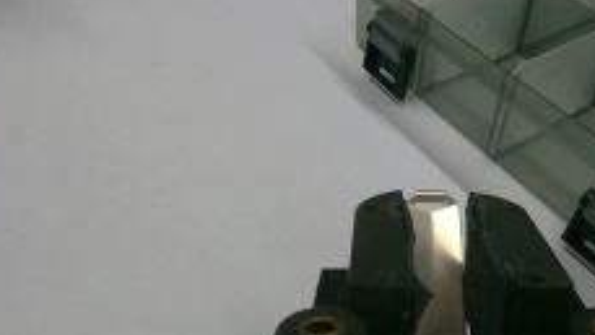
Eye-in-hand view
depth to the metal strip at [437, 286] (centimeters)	8.6
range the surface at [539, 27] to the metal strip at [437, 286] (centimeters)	20.1
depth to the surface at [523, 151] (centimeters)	19.7
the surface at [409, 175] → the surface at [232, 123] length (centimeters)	7.6
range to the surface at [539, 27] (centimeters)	24.7
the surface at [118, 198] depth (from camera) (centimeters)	21.2
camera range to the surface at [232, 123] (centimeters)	23.9
